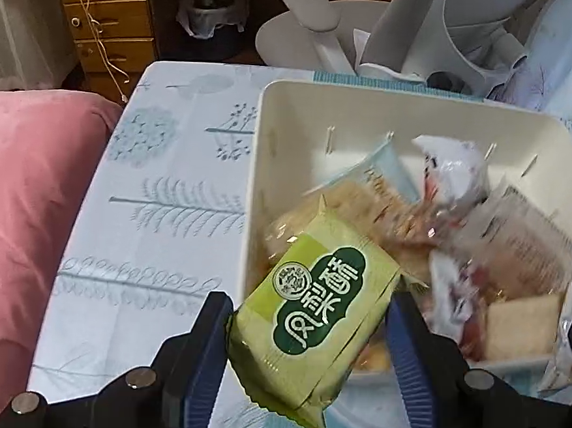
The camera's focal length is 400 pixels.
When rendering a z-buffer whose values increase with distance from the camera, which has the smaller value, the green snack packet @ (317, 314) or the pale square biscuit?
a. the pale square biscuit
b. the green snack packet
b
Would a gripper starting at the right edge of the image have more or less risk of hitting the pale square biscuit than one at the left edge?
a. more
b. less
a
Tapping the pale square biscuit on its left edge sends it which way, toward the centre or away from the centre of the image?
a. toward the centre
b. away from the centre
b
